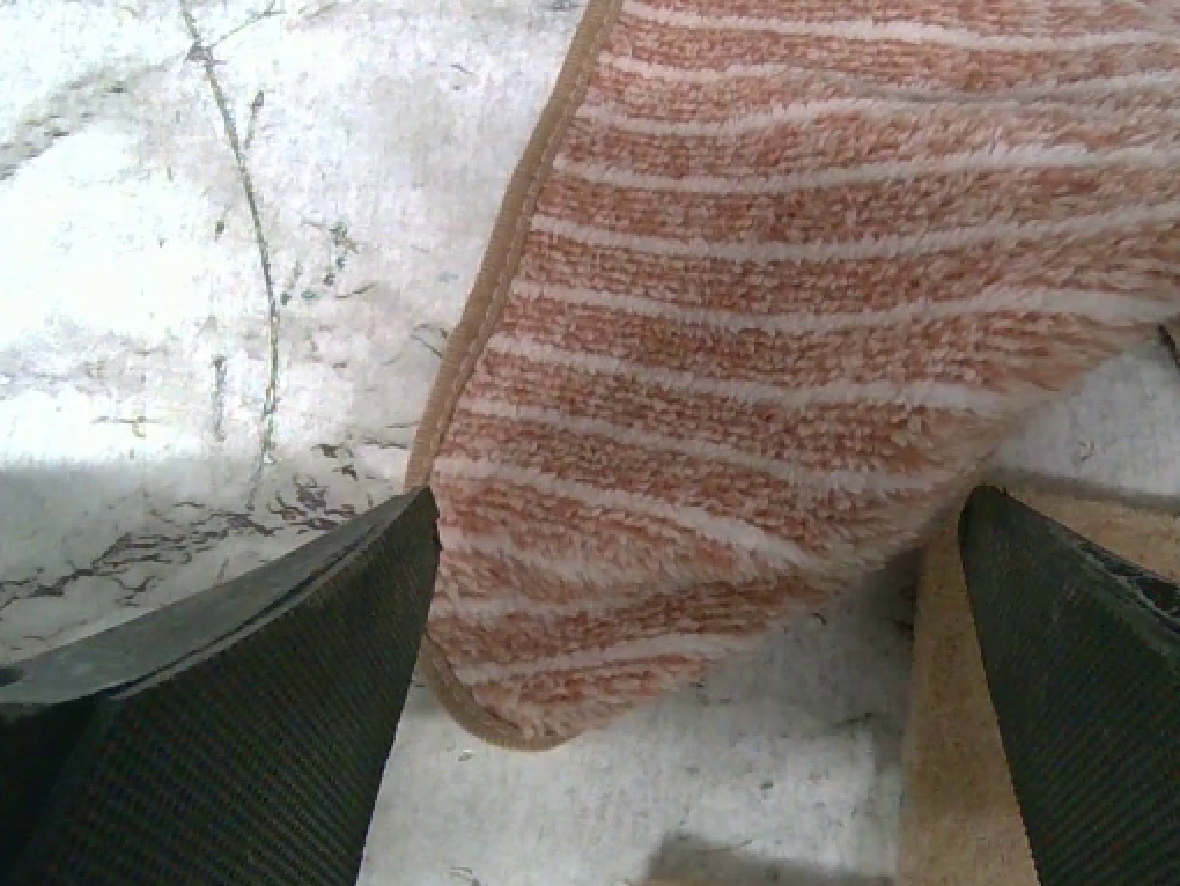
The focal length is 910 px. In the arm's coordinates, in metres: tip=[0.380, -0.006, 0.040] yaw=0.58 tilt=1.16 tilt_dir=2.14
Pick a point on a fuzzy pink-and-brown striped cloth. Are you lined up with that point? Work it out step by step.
Fuzzy pink-and-brown striped cloth: at (889, 149)
Where the gripper would land if lowered vertically: (680, 527)
Offset right in the image: about 0.036 m
Offset up in the image: about 0.061 m
Image right, in the arm's axes = (cos(yaw), sin(yaw)) = (cos(0.58), sin(0.58)) = (0.836, 0.548)
Image up, in the arm's axes = (-sin(yaw), cos(yaw)) = (-0.548, 0.836)
Move = offset right * image right + offset up * image up = 0.036 * (0.836, 0.548) + 0.061 * (-0.548, 0.836) = (-0.003, 0.071) m
New position = tip + move = (0.380, -0.006) + (-0.003, 0.071) = (0.377, 0.065) m
Length of the move = sqrt((-0.003)^2 + 0.071^2) = 0.071 m
Lined up (within 0.02 m)? 0.071 >= 0.02, so no
